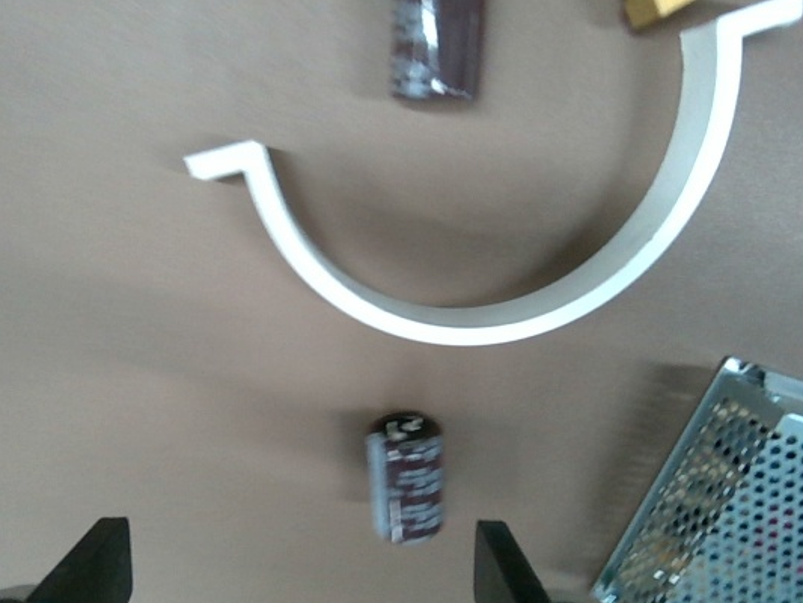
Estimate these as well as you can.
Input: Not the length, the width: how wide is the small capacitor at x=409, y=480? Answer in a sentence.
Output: The small capacitor at x=409, y=480 is approximately 1.2 inches in width.
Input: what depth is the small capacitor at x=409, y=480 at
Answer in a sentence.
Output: The small capacitor at x=409, y=480 has a depth from the camera of 9.1 inches.
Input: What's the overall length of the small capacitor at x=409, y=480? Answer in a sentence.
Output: Physically, the small capacitor at x=409, y=480 is about 2.1 inches in length.
